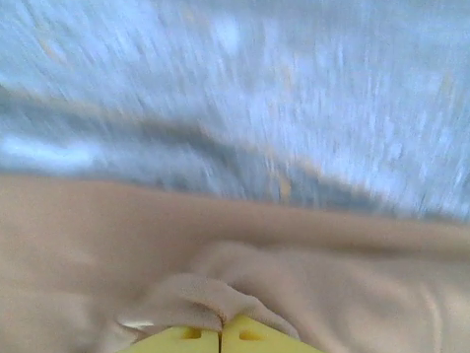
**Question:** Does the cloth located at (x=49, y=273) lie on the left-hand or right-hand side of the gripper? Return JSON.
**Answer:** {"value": "left"}

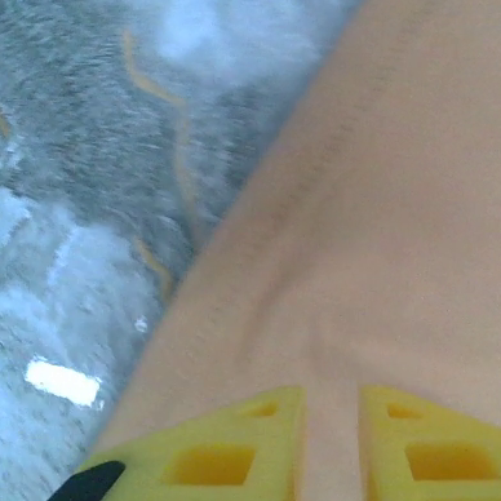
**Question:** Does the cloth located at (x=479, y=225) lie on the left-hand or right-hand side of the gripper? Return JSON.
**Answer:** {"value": "right"}

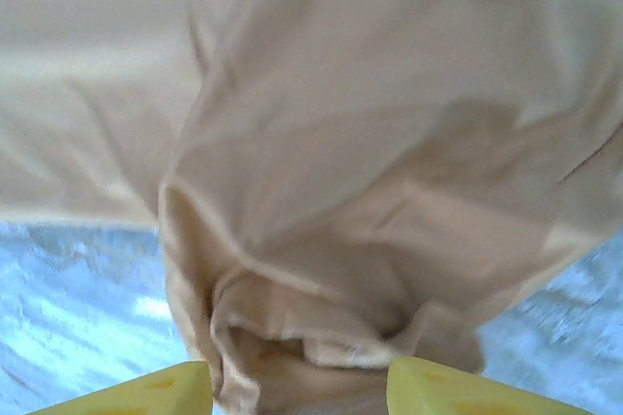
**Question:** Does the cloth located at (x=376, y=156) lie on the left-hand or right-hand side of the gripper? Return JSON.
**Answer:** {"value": "right"}

